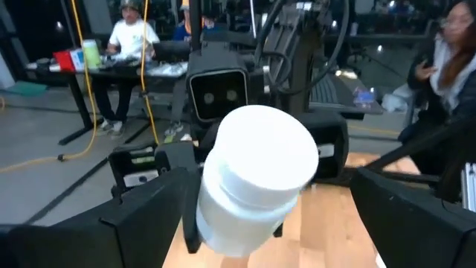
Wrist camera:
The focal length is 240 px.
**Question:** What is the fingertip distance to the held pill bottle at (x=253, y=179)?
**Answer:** 3.5cm.

